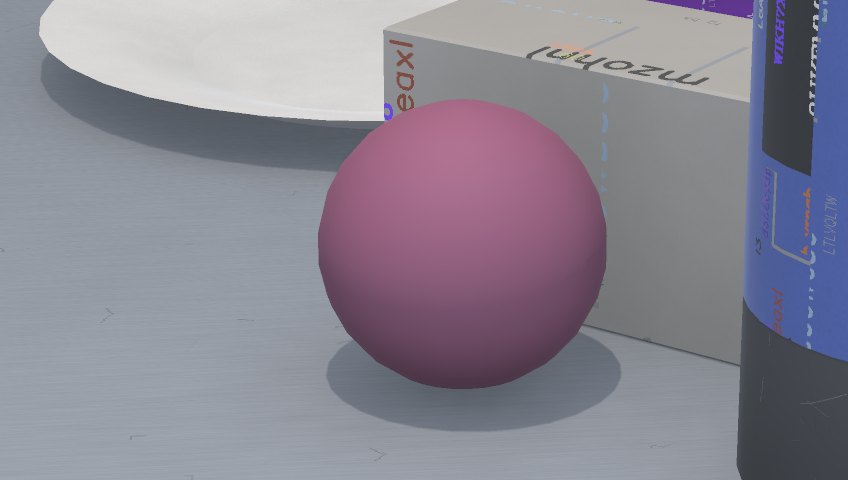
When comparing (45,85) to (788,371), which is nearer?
(788,371)

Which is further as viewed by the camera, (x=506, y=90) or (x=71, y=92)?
(x=71, y=92)

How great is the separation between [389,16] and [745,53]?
28.1 cm

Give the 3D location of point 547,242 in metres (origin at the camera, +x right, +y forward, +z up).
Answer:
(0.027, 0.584, -0.001)

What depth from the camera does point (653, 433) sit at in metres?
0.594

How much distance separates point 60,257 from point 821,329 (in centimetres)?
24.4

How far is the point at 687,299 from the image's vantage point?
0.632m

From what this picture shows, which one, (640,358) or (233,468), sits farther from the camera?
(640,358)

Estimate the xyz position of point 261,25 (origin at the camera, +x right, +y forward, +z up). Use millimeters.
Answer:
(-55, 895, 72)

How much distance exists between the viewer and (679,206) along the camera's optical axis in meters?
0.625

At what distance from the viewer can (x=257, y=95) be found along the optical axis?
820 mm

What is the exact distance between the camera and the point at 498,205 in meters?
0.581

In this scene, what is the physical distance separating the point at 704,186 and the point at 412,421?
8.9cm

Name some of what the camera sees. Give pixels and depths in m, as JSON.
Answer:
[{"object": "ball", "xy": [462, 244], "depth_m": 0.579}]

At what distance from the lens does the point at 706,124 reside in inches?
24.18

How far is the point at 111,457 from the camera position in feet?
1.915

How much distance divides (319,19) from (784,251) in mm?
389

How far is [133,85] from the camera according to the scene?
0.789 metres
